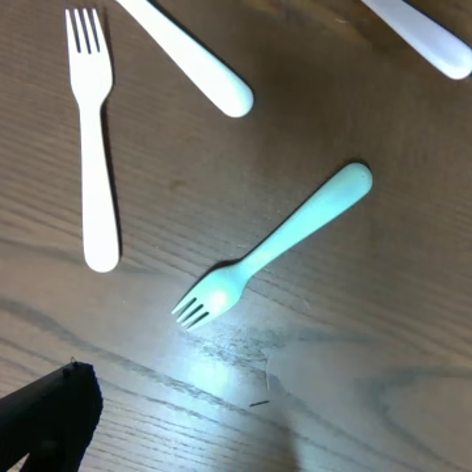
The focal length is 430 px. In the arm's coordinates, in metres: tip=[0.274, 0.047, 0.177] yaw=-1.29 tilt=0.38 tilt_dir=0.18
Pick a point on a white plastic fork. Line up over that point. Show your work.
White plastic fork: pixel (214, 295)
Spot straight below the gripper: (277, 266)
Offset right in the picture ≈ -0.040 m
Offset up in the picture ≈ -0.017 m
Picture right, in the arm's axes = (cos(yaw), sin(yaw)) = (cos(-1.29), sin(-1.29)) = (0.277, -0.961)
Picture up, in the arm's axes = (-sin(yaw), cos(yaw)) = (0.961, 0.277)
Move = offset right × picture right + offset up × picture up = -0.040 × (0.277, -0.961) + (-0.017) × (0.961, 0.277) = (-0.027, 0.034) m
Target = tip + move = (0.274, 0.047) + (-0.027, 0.034) = (0.247, 0.081) m
Distance to move = √((-0.027)² + 0.034²) = 0.043 m
Lined up before moving (within 0.02 m)? 0.043 ≥ 0.02, so no
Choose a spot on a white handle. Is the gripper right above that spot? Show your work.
White handle: pixel (228, 92)
Spot straight below the gripper: (277, 266)
Offset right in the picture ≈ -0.032 m
Offset up in the picture ≈ 0.111 m
Picture right, in the arm's axes = (cos(yaw), sin(yaw)) = (cos(-1.29), sin(-1.29)) = (0.277, -0.961)
Picture up, in the arm's axes = (-sin(yaw), cos(yaw)) = (0.961, 0.277)
Move = offset right × picture right + offset up × picture up = -0.032 × (0.277, -0.961) + 0.111 × (0.961, 0.277) = (0.098, 0.061) m
Target = tip + move = (0.274, 0.047) + (0.098, 0.061) = (0.372, 0.108) m
Distance to move = √(0.098² + 0.061²) = 0.115 m
Lined up (within 0.02 m)? 0.115 ≥ 0.02, so no
